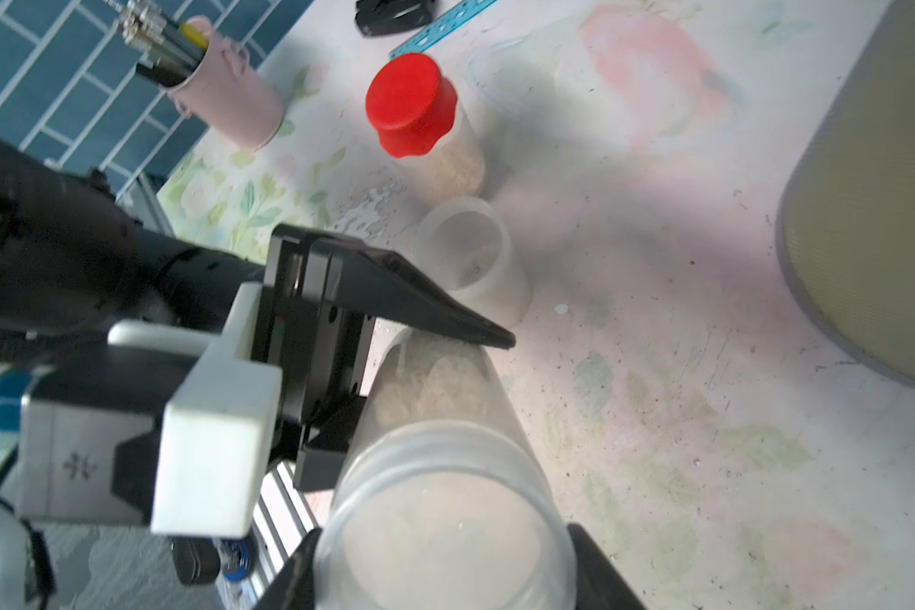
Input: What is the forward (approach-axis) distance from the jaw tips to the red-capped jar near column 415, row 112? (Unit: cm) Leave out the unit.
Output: 26.9
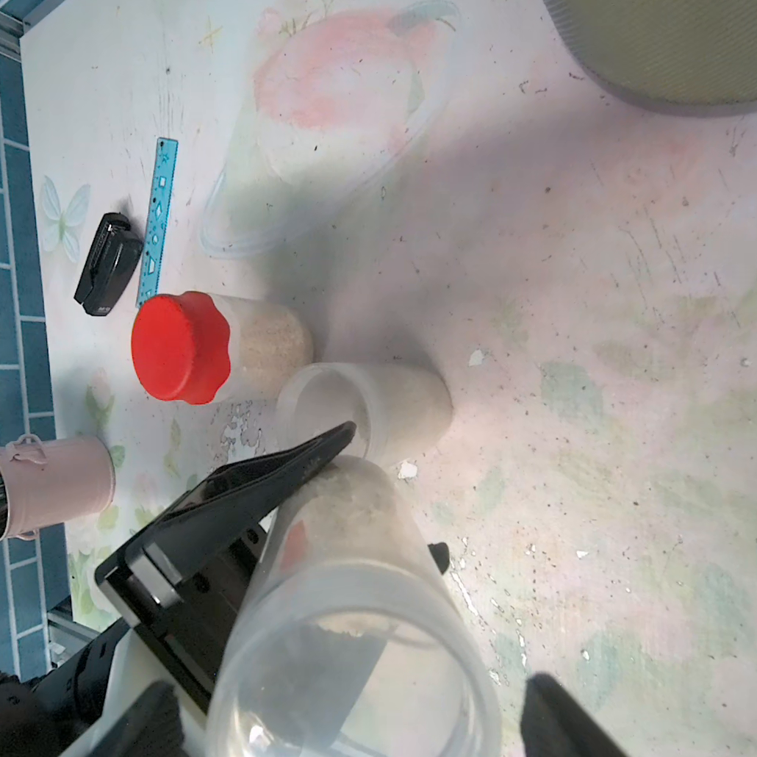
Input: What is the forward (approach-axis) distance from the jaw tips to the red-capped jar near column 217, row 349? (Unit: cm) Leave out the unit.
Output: 24.5
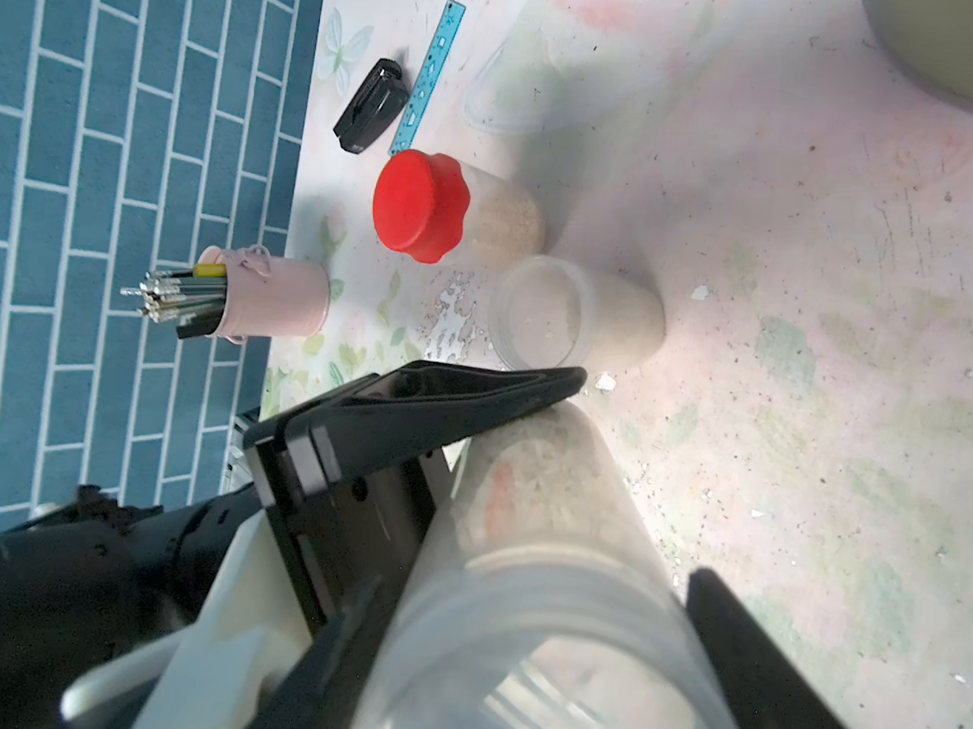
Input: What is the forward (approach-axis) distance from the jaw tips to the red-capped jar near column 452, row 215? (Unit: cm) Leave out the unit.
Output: 26.3
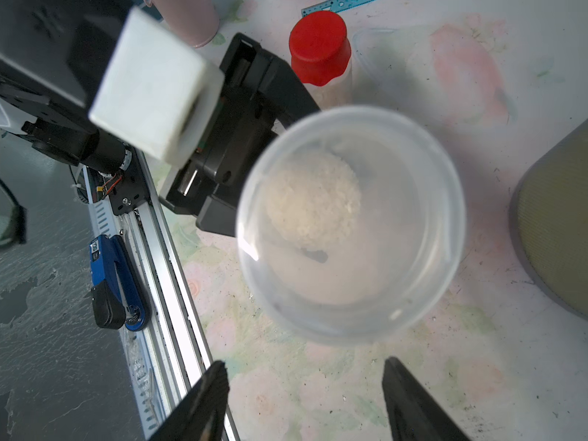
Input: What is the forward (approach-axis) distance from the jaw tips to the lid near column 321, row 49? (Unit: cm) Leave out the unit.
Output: 26.2
